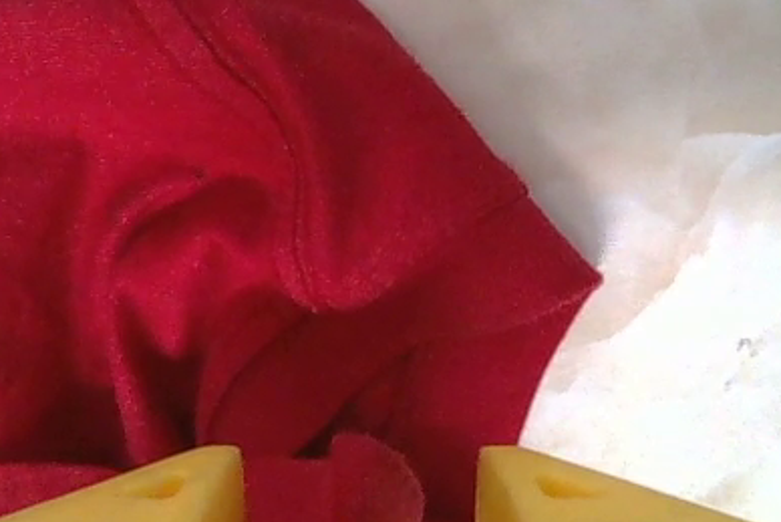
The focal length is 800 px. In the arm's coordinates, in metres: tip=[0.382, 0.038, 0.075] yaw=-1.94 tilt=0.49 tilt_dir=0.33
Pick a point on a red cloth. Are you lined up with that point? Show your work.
Red cloth: at (89, 196)
Spot straight below the gripper: (458, 354)
Gap right in the image: about -0.077 m
Gap up in the image: about 0.027 m
Image right, in the arm's axes = (cos(yaw), sin(yaw)) = (cos(-1.94), sin(-1.94)) = (-0.361, -0.933)
Image up, in the arm's axes = (-sin(yaw), cos(yaw)) = (0.933, -0.361)
Move = gap right * image right + gap up * image up = -0.077 * (-0.361, -0.933) + 0.027 * (0.933, -0.361) = (0.053, 0.062) m
Goal = tip + move = (0.382, 0.038) + (0.053, 0.062) = (0.435, 0.100) m
Distance to move = sqrt(0.053^2 + 0.062^2) = 0.082 m
Lined up (within 0.02 m)? 0.082 >= 0.02, so no
